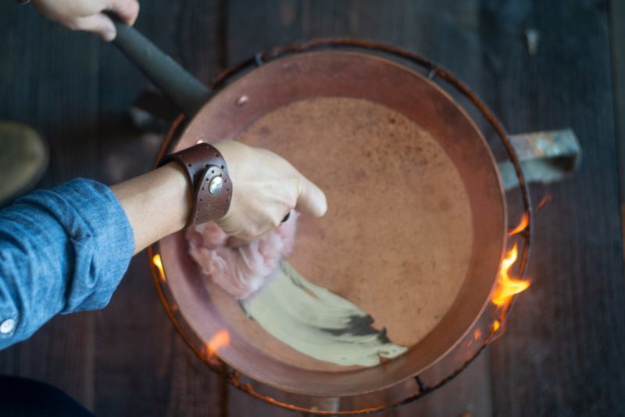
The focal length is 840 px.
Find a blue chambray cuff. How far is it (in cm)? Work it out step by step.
Pixel: (97, 244)
Endpoints: (95, 308), (97, 183)
Span in the image = √((97 - 95)² + (308 - 183)²) = 125 px
Physical span ≈ 9.4 cm
Depth = focal length · physical span / span in the image = 840 · 9.4 / 125 = 63.2 cm
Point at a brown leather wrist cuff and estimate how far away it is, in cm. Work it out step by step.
Pixel: (205, 181)
Endpoints: (194, 146), (216, 219)
Span in the image = √((216 - 194)² + (219 - 146)²) = 76 px
Physical span ≈ 6.1 cm
Depth = focal length · physical span / span in the image = 840 · 6.1 / 76 = 67.4 cm
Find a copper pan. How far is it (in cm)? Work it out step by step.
Pixel: (370, 222)
Endpoints: (326, 53), (383, 388)
Span in the image = √((383 - 326)² + (388 - 53)²) = 340 px
Physical span ≈ 31.8 cm
Depth = focal length · physical span / span in the image = 840 · 31.8 / 340 = 78.6 cm
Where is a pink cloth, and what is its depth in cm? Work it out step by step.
Pixel: (241, 258)
Endpoints: (193, 258), (291, 251)
Span in the image = √((291 - 193)² + (258 - 251)²) = 98 px
Physical span ≈ 9.1 cm
Depth = focal length · physical span / span in the image = 840 · 9.1 / 98 = 78.0 cm
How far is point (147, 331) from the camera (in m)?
0.98
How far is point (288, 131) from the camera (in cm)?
81.9
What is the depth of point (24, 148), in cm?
100.7
